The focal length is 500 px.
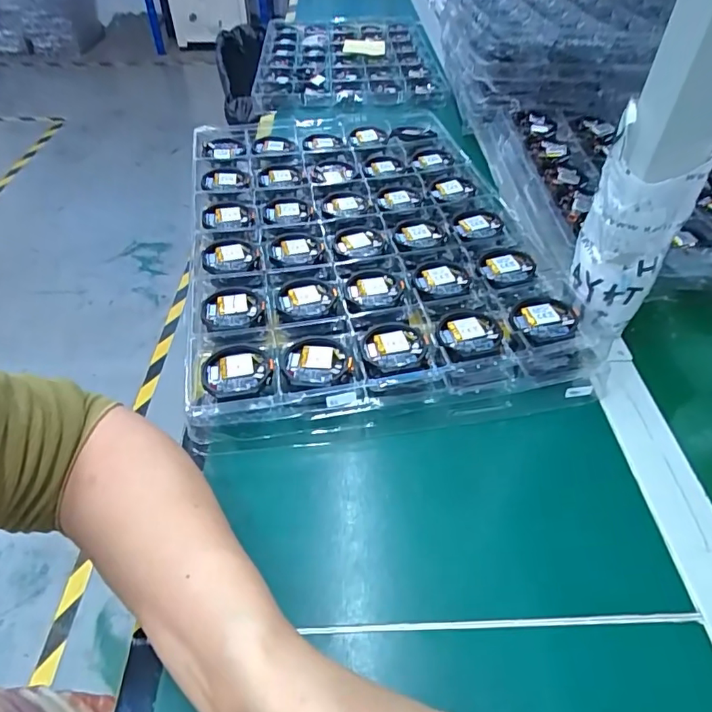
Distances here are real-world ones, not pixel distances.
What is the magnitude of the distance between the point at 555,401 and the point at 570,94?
491 millimetres

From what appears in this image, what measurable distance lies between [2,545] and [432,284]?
1.116 metres

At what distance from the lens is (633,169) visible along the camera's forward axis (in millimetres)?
321

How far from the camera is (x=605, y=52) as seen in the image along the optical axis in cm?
62.9

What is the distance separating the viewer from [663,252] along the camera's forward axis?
35.1 centimetres

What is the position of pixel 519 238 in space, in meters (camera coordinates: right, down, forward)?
(0.148, -0.107, 0.458)

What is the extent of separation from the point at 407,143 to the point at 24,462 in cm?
52.8

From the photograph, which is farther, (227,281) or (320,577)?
(227,281)

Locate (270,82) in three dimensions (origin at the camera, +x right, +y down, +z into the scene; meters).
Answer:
(-0.146, -0.469, 0.862)

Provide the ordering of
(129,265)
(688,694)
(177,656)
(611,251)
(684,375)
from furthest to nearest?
1. (129,265)
2. (684,375)
3. (611,251)
4. (688,694)
5. (177,656)

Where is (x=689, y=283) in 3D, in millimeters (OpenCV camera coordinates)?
(296, -65, 447)

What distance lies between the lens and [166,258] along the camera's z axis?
73.71 inches

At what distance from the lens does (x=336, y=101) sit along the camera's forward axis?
0.794m

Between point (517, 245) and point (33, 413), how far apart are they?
39.4 cm

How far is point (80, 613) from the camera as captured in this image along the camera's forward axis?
3.224ft

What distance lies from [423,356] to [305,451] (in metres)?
0.105

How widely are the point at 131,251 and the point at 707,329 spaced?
1.888 meters

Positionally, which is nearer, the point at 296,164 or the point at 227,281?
the point at 227,281

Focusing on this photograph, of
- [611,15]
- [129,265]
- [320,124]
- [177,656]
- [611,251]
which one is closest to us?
[177,656]

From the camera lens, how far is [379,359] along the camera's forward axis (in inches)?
14.24

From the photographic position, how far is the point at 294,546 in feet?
0.972

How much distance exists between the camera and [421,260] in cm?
45.1

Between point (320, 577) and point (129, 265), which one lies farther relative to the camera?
point (129, 265)
